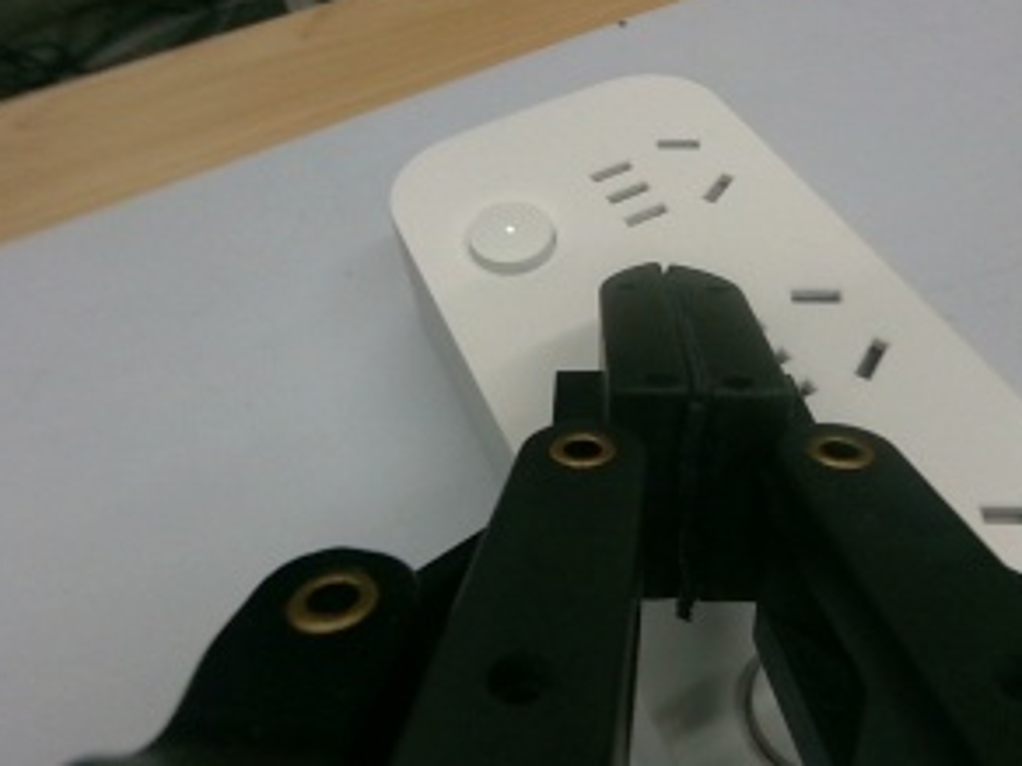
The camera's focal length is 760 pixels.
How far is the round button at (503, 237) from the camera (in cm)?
13.1
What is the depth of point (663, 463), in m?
0.08
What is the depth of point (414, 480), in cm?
14.2
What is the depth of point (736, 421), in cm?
8.0
